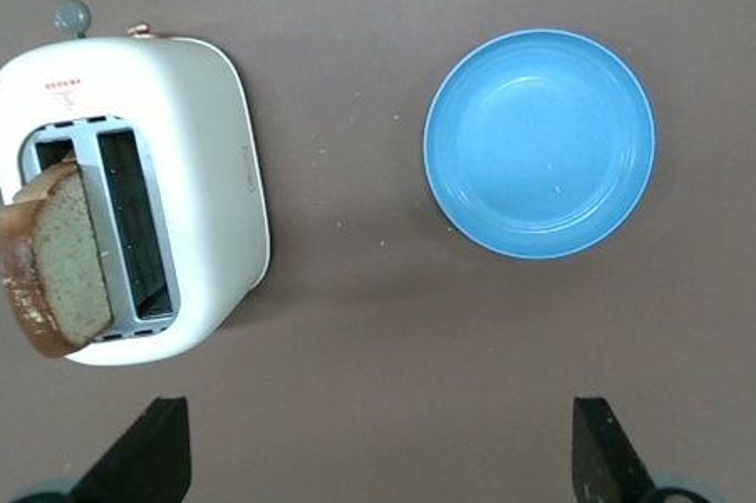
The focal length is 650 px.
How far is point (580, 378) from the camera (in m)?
0.614
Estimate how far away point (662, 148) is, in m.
0.582
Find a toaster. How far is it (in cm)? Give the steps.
Pixel: (148, 108)
Opposite edges: (101, 37), (165, 357)
Apparent size = √((165 - 101)² + (357 - 37)²) = 326 px
Actual size ≈ 21.8 cm
Depth = focal length × actual size / apparent size = 650 × 21.8 / 326 = 43.5 cm
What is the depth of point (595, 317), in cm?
60.5
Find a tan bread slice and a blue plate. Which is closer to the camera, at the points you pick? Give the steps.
Tan bread slice: pixel (44, 237), depth ≈ 37.2 cm
Blue plate: pixel (540, 123), depth ≈ 57.2 cm
Depths: 37.2 < 57.2
Closer to the camera: tan bread slice
